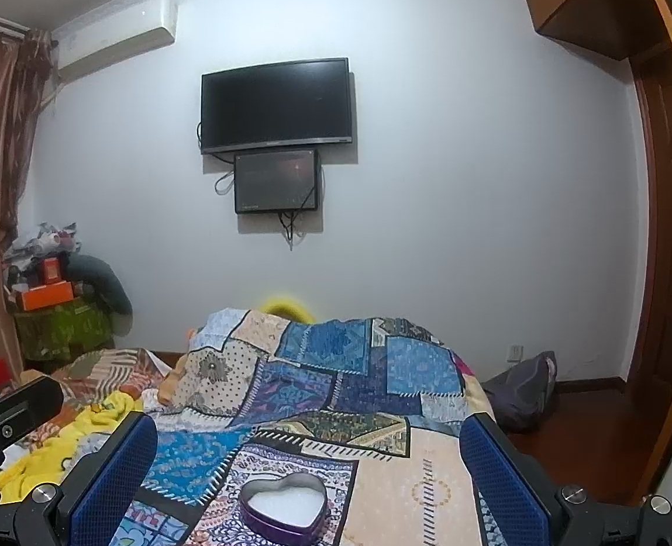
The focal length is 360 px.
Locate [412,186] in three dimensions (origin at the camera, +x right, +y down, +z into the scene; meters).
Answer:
(0.361, -0.412, 1.659)

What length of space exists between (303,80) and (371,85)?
32.6 cm

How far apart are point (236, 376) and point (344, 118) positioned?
4.081 ft

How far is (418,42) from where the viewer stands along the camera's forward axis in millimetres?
1548

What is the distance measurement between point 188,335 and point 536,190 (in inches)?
66.92

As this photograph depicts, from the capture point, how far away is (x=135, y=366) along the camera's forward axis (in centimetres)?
114.3

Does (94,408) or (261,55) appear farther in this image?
(261,55)

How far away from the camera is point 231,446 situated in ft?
1.629

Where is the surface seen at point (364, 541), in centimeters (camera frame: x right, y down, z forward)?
(3.7, 28.3, 30.7)

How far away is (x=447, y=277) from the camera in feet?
5.617

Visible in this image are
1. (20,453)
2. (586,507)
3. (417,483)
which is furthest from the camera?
(20,453)

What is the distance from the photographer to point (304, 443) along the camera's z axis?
490 millimetres

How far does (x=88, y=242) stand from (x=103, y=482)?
2233mm

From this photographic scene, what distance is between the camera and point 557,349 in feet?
5.683

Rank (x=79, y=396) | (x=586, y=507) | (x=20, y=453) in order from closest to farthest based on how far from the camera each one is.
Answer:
(x=586, y=507) < (x=20, y=453) < (x=79, y=396)

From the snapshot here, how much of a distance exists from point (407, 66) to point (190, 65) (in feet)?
3.707

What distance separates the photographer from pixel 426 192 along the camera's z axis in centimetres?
165.8

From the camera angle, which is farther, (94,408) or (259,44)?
(259,44)

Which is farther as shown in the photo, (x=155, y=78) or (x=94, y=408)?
(x=155, y=78)

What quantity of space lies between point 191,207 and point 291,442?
1.534 m

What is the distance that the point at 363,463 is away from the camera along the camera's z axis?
458 mm

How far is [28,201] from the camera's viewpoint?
1.728m

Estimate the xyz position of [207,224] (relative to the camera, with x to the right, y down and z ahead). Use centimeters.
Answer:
(-64.0, -25.8, 174.0)
